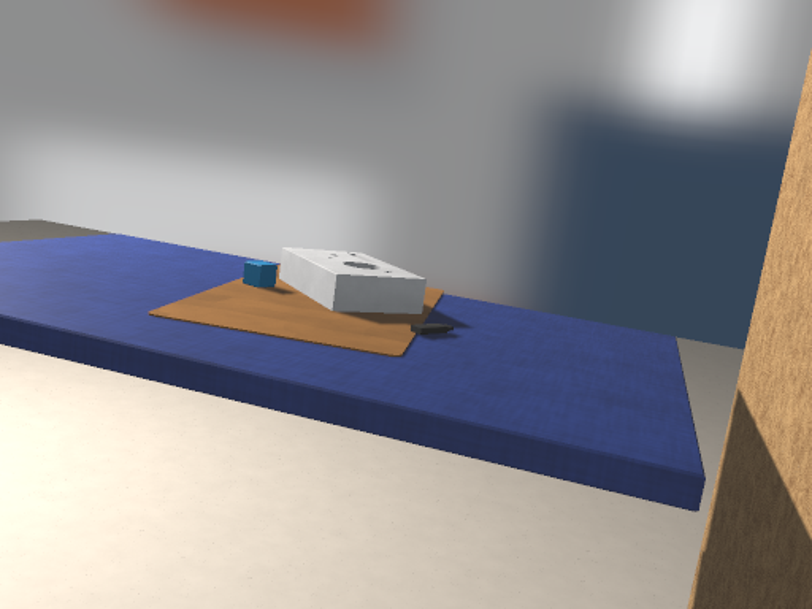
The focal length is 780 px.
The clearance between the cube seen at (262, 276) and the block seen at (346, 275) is 2.6 cm.
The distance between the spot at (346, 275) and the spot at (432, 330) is 12.6 cm.
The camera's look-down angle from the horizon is 10 deg.
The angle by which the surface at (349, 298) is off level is 90 deg.
